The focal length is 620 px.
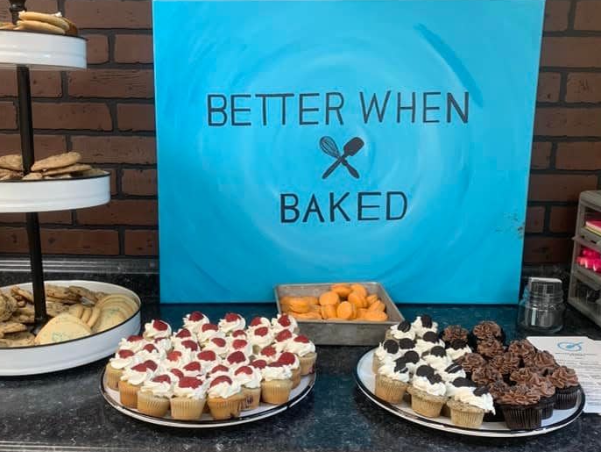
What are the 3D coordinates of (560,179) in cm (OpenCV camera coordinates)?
(69, -12, 169)

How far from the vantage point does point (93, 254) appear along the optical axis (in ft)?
5.52

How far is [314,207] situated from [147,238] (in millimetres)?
466

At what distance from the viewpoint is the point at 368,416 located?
1098 millimetres

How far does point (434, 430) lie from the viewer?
105 cm

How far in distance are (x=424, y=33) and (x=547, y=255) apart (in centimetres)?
69

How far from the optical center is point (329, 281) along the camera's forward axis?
167 centimetres

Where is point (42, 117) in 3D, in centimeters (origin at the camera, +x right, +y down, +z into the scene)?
(-68, -28, 161)

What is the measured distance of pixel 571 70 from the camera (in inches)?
64.5

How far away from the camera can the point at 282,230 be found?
1.65 meters

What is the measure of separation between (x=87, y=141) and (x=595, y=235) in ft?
4.32

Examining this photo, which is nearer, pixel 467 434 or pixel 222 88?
pixel 467 434

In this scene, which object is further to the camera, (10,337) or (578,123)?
(578,123)

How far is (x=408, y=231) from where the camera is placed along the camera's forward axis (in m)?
1.66

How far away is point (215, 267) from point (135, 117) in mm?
447

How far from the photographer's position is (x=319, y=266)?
5.46 ft

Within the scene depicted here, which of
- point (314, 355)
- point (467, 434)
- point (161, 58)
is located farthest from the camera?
point (161, 58)

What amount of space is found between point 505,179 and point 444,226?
0.65ft

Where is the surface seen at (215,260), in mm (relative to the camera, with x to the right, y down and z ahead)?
(-232, 93, 1656)

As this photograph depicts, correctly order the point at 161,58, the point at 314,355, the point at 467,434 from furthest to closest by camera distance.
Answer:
the point at 161,58, the point at 314,355, the point at 467,434

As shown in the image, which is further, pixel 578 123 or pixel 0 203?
pixel 578 123

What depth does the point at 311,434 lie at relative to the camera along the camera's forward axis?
103 centimetres

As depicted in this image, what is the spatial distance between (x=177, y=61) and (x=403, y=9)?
0.58 m
